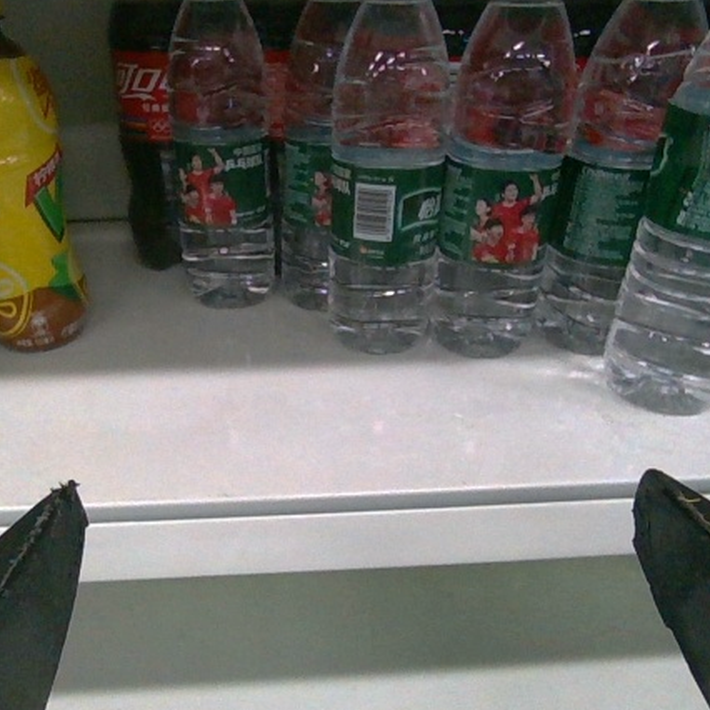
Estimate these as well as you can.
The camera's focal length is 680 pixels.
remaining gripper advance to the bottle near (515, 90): 27.7 cm
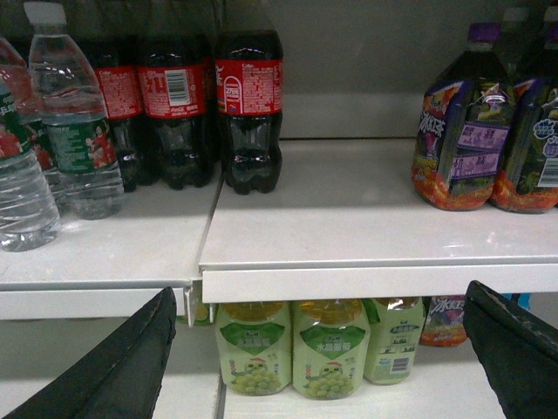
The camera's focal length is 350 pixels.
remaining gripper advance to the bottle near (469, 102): 29.1 cm
